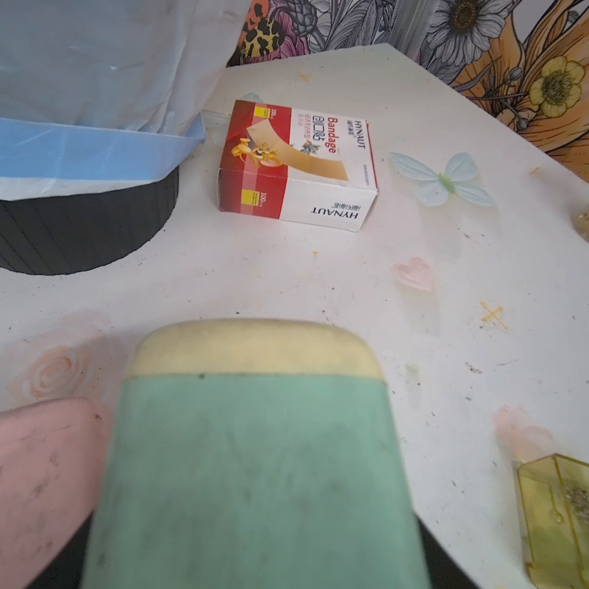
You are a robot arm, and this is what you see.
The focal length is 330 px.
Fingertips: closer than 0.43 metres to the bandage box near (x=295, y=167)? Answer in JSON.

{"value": true}

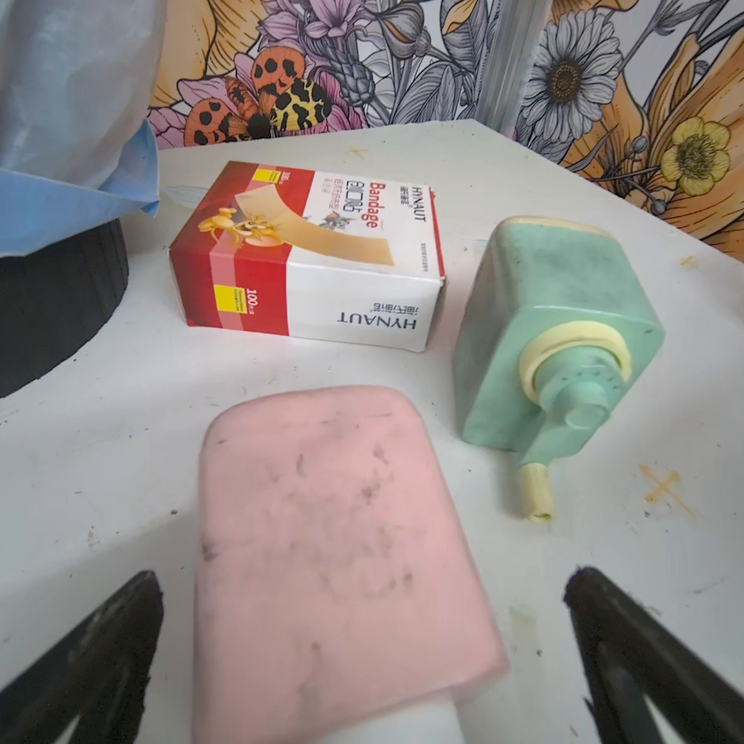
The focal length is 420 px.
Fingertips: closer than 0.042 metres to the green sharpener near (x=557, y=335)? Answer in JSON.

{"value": false}

